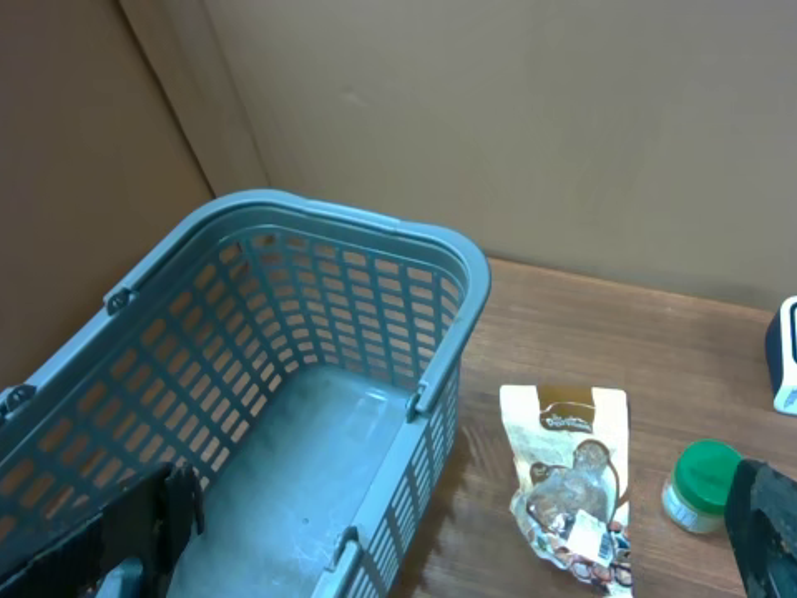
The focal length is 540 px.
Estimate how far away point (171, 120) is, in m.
0.687
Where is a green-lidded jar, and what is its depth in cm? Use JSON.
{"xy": [696, 490], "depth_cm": 50.4}
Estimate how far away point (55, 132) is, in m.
0.554
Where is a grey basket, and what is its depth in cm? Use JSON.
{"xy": [261, 364], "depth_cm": 62.7}
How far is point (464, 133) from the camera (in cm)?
70.9
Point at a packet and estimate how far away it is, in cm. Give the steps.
Position in the image: (563, 422)
Edges: (516, 492), (626, 489)
Size in pixels = sqrt((626 - 516)^2 + (492 - 489)^2) = 110 px
Physical size ≈ 12.2 cm
Depth = focal length * physical size / size in pixels = 540 * 12.2 / 110 = 59.9 cm
